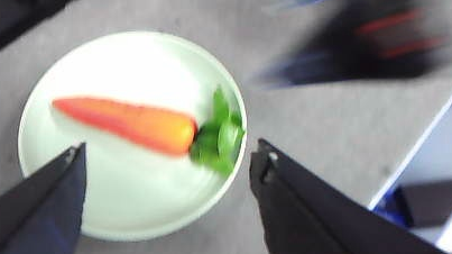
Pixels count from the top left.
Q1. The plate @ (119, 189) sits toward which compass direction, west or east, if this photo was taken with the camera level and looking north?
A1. West.

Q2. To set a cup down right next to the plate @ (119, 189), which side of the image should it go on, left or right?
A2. Left.

